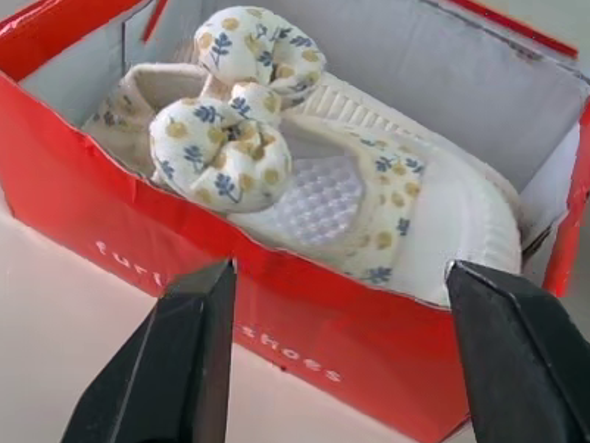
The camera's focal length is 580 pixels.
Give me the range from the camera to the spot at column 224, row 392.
Estimated at 83 millimetres.
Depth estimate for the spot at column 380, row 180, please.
219 millimetres.
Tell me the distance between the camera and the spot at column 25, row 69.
I'd estimate 208 millimetres.
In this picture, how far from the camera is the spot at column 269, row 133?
About 187 millimetres from the camera.
